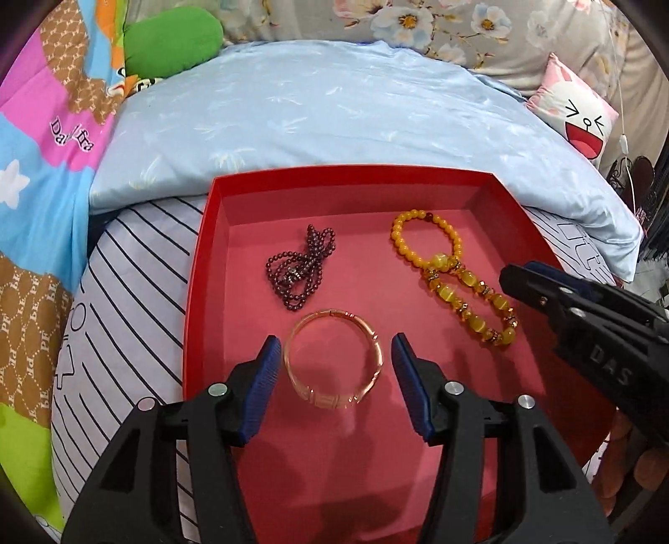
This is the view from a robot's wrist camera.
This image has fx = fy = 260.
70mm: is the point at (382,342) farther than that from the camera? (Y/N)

Y.

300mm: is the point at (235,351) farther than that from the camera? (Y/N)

N.

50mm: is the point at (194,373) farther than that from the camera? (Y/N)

Y.

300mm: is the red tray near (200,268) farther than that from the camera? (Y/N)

N.

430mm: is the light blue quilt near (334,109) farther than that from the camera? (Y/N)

N.

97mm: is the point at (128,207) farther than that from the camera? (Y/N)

Y.

